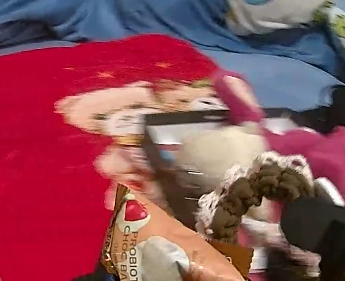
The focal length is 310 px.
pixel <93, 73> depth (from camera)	50 centimetres
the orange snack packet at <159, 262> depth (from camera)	9 centimetres
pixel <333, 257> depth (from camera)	8 centimetres
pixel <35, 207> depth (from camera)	25 centimetres
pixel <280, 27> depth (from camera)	79 centimetres
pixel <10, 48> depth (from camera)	60 centimetres
